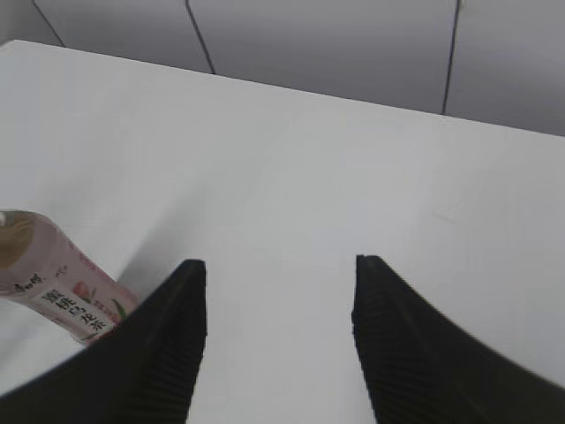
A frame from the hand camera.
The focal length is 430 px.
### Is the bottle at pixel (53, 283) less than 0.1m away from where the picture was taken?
No

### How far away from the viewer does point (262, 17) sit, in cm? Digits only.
65.9

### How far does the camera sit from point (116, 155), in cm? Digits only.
59.1

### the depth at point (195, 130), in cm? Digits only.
59.6

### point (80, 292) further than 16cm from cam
Yes

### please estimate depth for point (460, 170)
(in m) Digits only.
0.486

